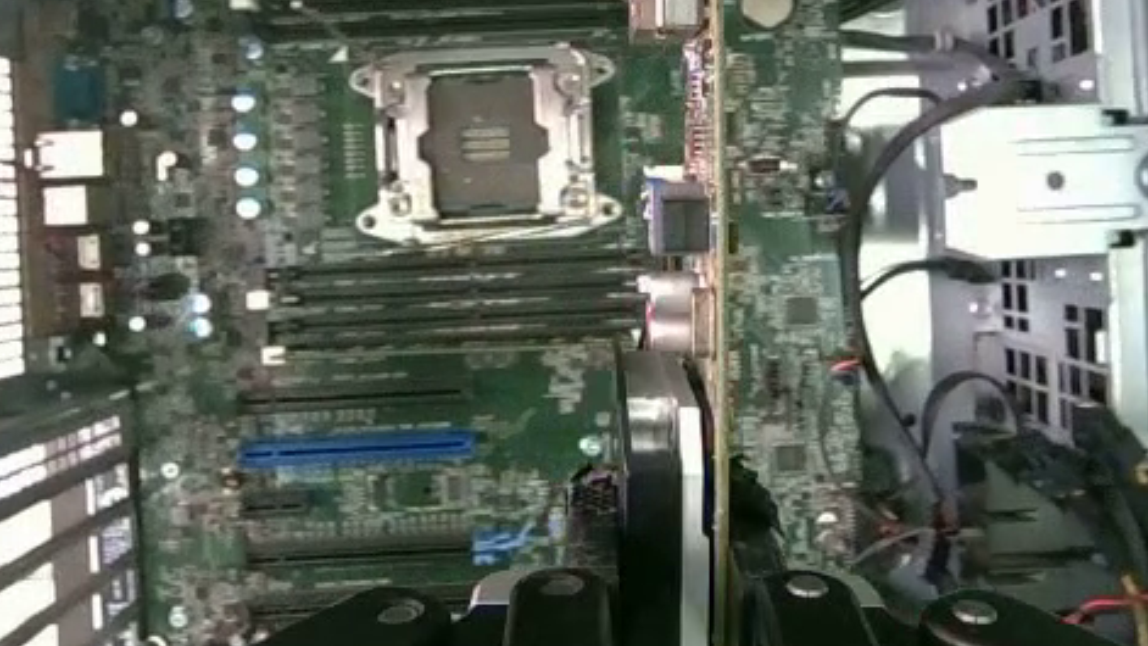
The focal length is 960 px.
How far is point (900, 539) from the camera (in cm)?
37.2
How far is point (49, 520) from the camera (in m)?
0.315
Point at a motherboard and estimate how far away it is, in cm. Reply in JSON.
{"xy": [364, 152], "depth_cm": 37.7}
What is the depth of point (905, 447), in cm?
38.6
